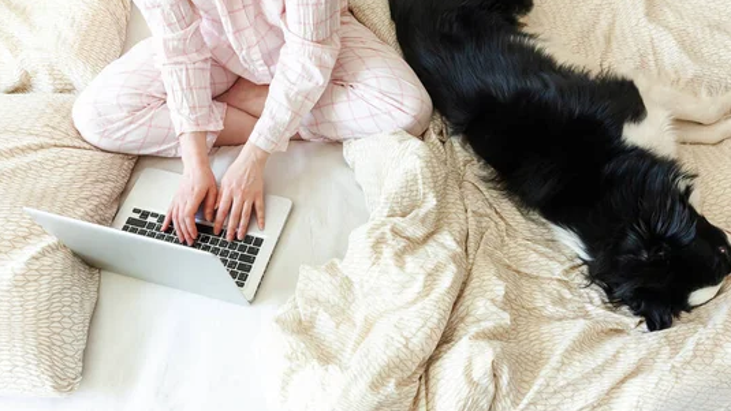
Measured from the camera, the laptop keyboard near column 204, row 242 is 121 cm away.
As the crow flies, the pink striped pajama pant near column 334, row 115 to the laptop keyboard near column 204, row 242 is 29 cm.
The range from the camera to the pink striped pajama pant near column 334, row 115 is 130 cm.
